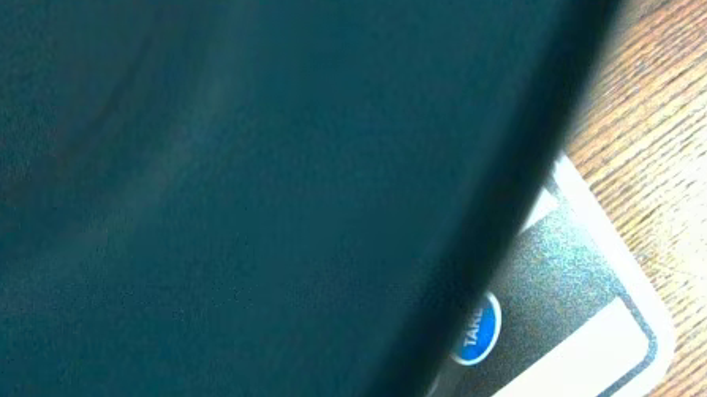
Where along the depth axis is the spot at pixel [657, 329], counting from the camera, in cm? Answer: 10.6 cm
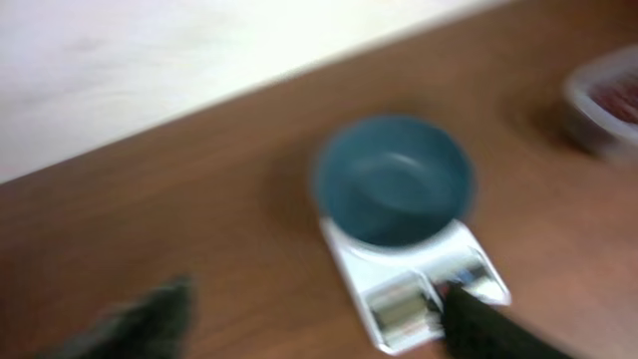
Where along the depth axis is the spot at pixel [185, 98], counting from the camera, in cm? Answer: 57.4 cm
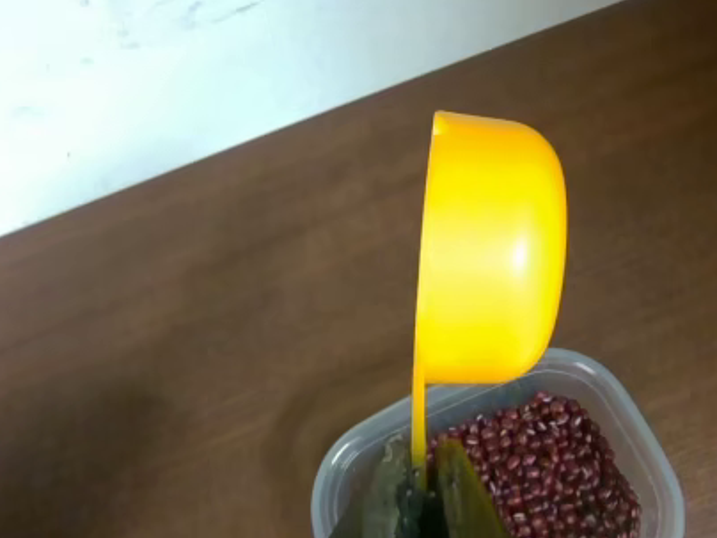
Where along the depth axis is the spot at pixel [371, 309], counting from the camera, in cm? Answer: 40.2 cm
